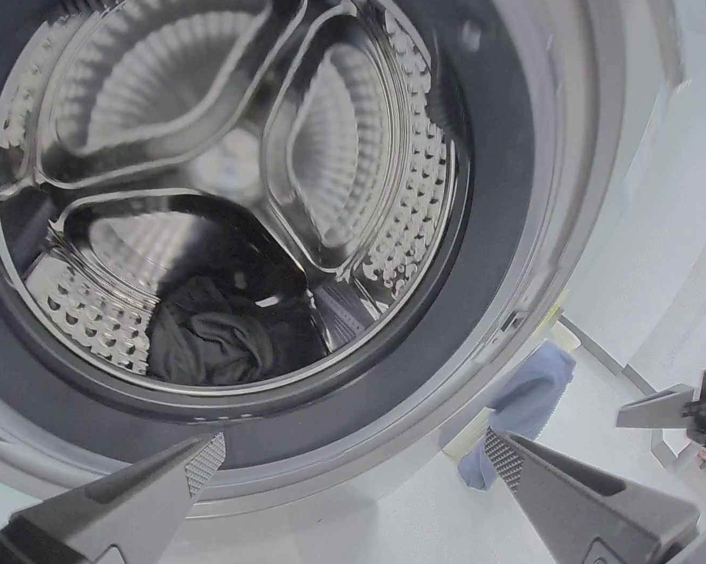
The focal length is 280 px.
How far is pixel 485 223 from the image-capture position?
16.0cm

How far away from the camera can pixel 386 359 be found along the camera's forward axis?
0.758 ft

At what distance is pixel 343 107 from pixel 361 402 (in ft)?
1.20

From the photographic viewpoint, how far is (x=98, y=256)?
281 mm

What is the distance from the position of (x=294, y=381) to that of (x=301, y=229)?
0.774 ft

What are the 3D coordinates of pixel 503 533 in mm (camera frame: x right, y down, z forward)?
(342, 558, 429)

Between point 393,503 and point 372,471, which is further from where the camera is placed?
point 393,503

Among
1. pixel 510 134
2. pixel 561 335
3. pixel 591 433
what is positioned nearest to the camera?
pixel 510 134

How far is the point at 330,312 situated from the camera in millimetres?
405

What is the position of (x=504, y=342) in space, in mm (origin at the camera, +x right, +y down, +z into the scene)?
(128, 50, 215)

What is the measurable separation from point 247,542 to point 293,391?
12.66 inches

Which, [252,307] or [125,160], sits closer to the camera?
[125,160]

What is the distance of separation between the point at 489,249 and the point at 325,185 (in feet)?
0.95

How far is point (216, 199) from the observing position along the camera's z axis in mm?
323

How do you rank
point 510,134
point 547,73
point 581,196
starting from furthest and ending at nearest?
point 581,196 > point 510,134 > point 547,73

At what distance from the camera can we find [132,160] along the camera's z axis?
0.26 meters

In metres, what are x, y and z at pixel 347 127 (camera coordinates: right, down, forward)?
(-0.007, -0.222, 0.370)

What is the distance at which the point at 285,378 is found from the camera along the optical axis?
0.24m

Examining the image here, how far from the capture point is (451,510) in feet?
1.53

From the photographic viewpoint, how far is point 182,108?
0.25m

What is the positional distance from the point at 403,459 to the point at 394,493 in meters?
0.30

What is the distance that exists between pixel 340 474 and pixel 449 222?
0.822 feet

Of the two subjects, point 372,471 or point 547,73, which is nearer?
point 547,73
